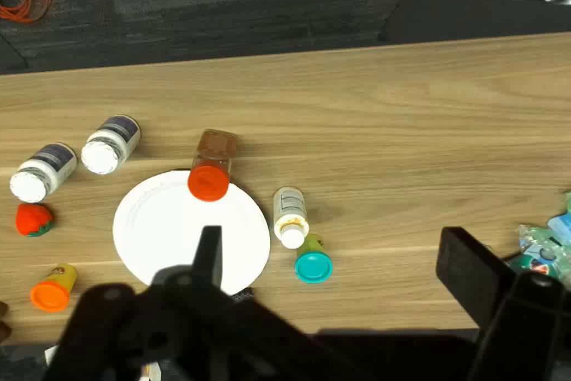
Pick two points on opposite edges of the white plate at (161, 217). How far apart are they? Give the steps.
Actual span ≈ 21.5 cm
Opposite edges: (114, 221), (270, 239)
Span in pixels = √((270 − 114)² + (239 − 221)²) = 157 px
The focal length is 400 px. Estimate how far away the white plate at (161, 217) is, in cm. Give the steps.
Depth = focal length × actual span ÷ span in pixels = 400 × 21.5 ÷ 157 = 54.8 cm
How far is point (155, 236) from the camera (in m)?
0.58
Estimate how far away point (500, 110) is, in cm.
48.5
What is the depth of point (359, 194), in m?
0.54
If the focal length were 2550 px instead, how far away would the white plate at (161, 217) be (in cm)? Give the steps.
Depth = focal length × actual span ÷ span in pixels = 2550 × 21.5 ÷ 157 = 349.2 cm
